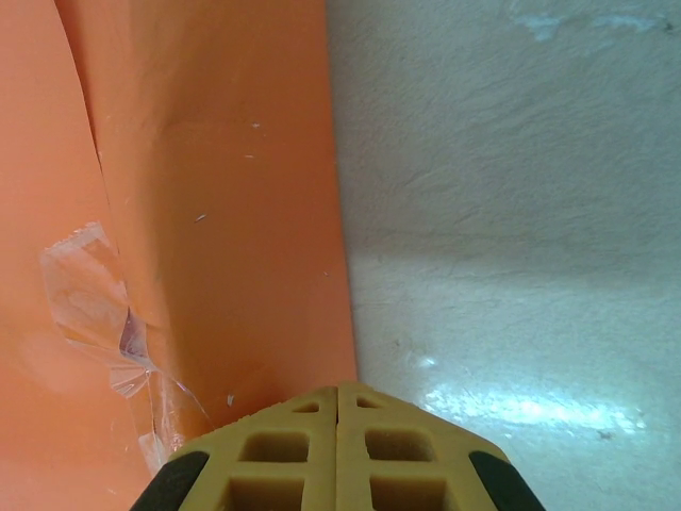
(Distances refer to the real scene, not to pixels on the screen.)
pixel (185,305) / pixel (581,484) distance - 120 millimeters
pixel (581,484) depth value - 118 millimeters
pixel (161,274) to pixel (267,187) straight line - 32 millimeters
